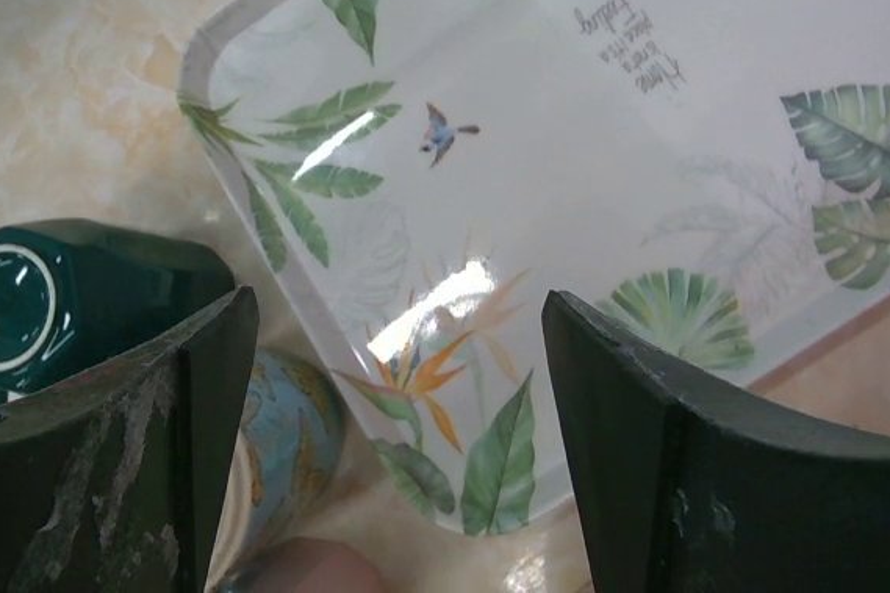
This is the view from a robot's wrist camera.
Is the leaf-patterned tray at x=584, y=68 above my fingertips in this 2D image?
yes
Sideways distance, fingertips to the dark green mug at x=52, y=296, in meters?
left 0.128
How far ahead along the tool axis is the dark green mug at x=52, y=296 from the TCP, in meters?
0.042
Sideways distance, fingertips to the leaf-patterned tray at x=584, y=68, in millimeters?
right 89
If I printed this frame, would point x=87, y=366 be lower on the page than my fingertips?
yes
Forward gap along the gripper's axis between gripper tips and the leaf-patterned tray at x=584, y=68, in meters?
0.178
